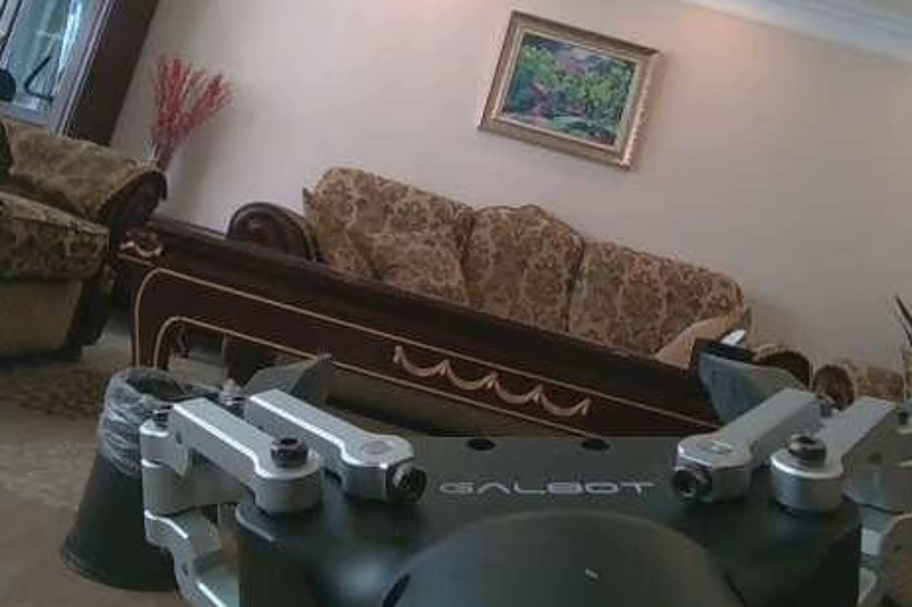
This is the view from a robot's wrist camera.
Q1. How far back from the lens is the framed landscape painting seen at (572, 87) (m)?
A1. 3.935 metres from the camera.

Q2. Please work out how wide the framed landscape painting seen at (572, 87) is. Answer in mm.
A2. Close to 771 millimetres.

